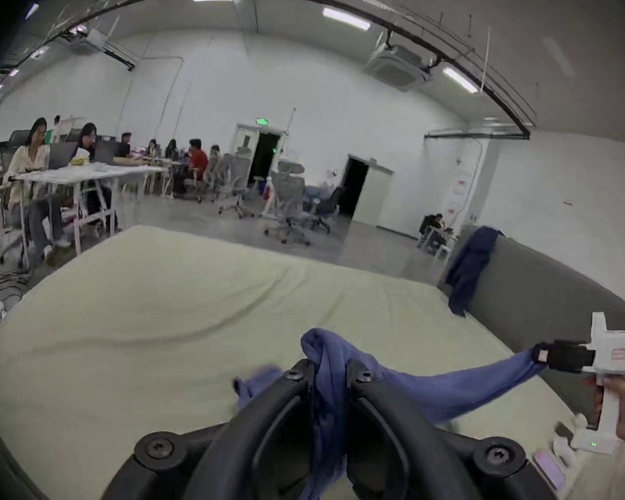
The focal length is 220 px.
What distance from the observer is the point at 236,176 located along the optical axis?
3590mm

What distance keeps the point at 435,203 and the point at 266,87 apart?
23.411 ft

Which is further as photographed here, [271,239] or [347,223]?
[347,223]

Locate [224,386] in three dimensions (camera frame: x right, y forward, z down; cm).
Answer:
(-19.0, 38.7, 27.7)

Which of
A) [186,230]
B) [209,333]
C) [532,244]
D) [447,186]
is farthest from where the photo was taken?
[447,186]

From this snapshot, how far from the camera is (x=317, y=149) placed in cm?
654.9

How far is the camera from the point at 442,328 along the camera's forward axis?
0.844m

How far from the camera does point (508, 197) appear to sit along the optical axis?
540.7 cm

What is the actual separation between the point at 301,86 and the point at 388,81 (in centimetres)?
351.7

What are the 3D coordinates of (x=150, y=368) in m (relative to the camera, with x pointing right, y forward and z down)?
(-0.353, 0.354, 0.241)

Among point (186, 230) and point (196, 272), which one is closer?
point (196, 272)

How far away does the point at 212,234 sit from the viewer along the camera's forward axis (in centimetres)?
269.5

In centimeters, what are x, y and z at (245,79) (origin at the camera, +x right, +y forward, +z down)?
(-215.3, 546.9, -521.5)

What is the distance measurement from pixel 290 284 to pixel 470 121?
9.506 metres

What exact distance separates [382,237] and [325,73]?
5.502 metres

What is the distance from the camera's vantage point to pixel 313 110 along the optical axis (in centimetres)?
611.0

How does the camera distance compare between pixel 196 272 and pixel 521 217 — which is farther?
pixel 521 217

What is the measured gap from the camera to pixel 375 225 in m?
7.632

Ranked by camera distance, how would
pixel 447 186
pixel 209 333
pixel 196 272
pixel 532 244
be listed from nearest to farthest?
pixel 209 333
pixel 196 272
pixel 532 244
pixel 447 186

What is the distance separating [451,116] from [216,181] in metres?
8.241

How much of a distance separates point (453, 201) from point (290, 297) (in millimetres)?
8460

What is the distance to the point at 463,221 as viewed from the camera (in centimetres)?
655.8

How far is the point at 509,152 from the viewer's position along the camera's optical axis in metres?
5.352
